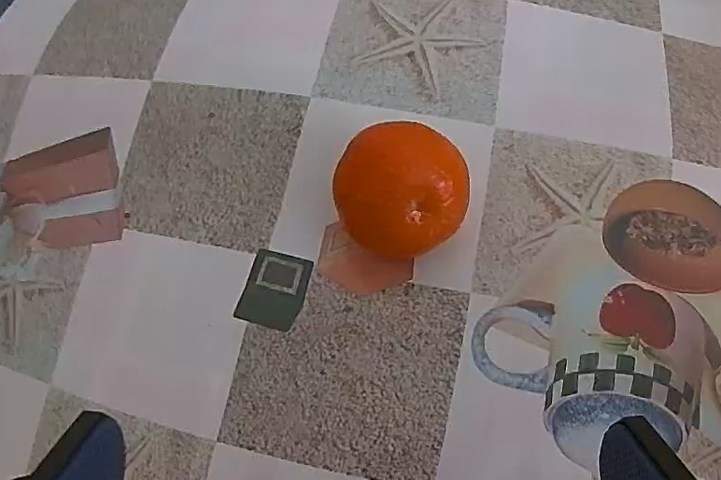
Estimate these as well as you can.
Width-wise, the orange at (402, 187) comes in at 3.9 cm.
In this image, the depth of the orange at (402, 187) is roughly 15.6 cm.
